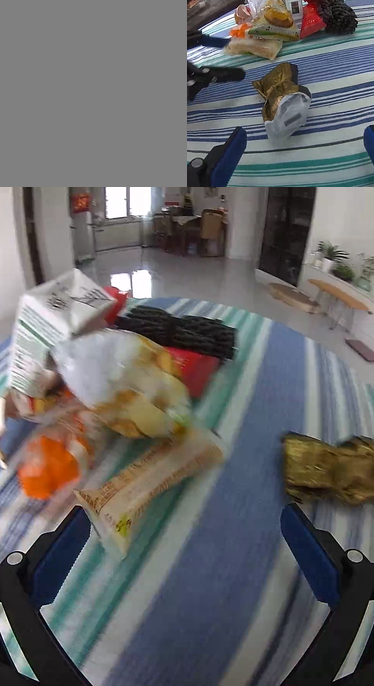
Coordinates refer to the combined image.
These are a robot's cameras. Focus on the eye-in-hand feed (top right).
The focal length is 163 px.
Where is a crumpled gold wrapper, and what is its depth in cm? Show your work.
Pixel: (281, 94)
Opposite edges: (262, 108), (310, 93)
Apparent size = √((310 − 262)² + (108 − 93)²) = 50 px
Actual size ≈ 4.4 cm
Distance = focal length × actual size ÷ apparent size = 163 × 4.4 ÷ 50 = 14.3 cm
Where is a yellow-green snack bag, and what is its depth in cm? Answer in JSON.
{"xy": [274, 22], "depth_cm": 21.9}
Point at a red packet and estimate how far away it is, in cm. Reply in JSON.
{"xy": [312, 20], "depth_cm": 24.6}
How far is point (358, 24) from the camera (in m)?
0.260
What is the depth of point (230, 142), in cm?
9.1
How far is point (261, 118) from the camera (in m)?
0.167
